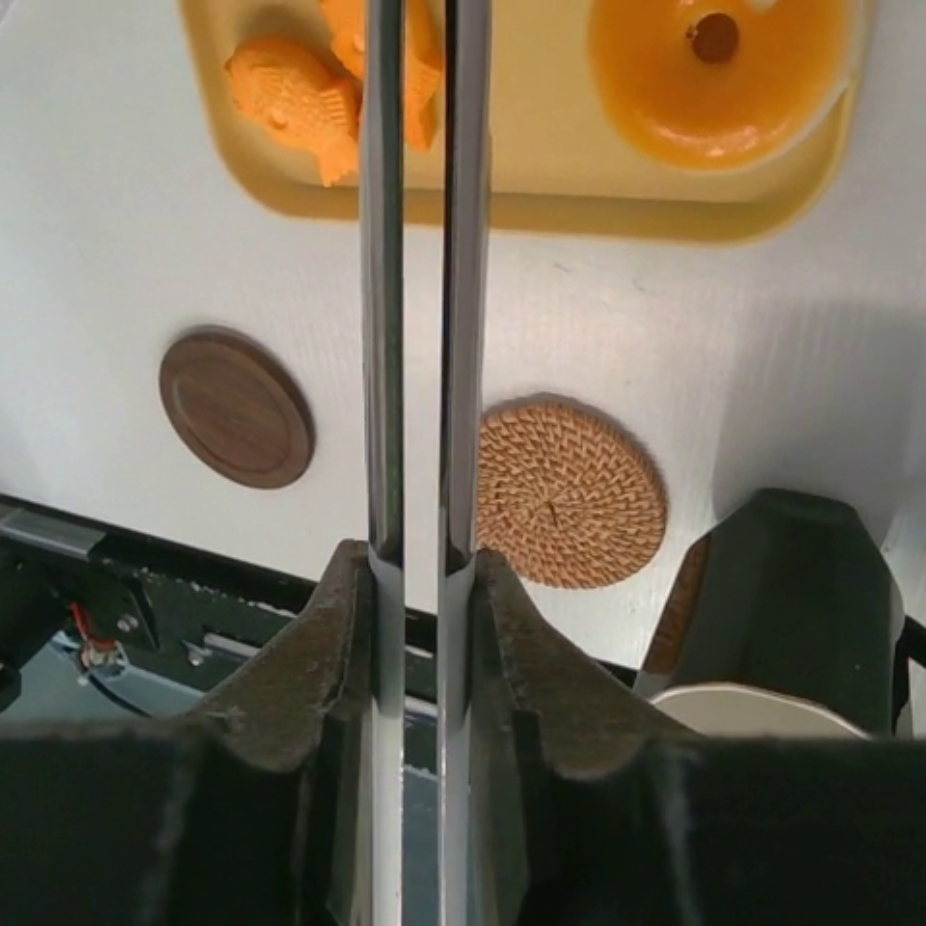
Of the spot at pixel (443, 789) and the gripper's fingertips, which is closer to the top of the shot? the gripper's fingertips
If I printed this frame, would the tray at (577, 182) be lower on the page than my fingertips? no
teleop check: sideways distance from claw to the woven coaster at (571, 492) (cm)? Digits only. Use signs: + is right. 5.8
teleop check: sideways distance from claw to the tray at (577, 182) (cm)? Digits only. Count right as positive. 4.8
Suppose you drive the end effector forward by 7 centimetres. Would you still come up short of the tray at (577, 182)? yes
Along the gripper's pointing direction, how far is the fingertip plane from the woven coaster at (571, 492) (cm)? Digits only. 13.1
